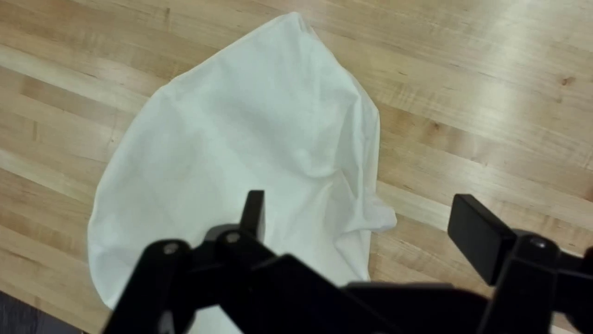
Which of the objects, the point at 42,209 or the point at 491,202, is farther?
the point at 42,209

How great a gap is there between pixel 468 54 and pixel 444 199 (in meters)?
0.149

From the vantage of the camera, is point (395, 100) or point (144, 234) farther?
point (395, 100)

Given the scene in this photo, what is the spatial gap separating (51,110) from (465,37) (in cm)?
49.0

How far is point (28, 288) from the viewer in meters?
0.473

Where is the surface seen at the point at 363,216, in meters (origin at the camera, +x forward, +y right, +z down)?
(0.255, 0.050, 0.037)

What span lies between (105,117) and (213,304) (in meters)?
0.382

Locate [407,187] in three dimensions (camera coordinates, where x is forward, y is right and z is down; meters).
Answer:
(0.365, 0.119, 0.021)

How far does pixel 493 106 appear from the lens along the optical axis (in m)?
0.342

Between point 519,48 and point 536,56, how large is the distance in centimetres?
1.8

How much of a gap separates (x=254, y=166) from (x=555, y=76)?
12.28 inches

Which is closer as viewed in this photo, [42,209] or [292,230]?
[292,230]

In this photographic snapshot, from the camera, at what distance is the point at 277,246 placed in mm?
340

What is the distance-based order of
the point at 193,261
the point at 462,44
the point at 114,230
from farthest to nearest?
the point at 462,44 → the point at 114,230 → the point at 193,261

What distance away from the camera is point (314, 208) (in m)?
0.322

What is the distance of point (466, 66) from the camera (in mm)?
342

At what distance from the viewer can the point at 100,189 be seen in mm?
305

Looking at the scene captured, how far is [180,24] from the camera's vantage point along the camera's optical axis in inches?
15.18

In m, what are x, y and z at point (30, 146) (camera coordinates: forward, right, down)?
(0.441, -0.346, -0.027)

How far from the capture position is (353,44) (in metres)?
0.357

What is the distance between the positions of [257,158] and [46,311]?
0.384m

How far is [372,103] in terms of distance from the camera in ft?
1.145

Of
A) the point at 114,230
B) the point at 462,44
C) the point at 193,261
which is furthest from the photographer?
the point at 462,44
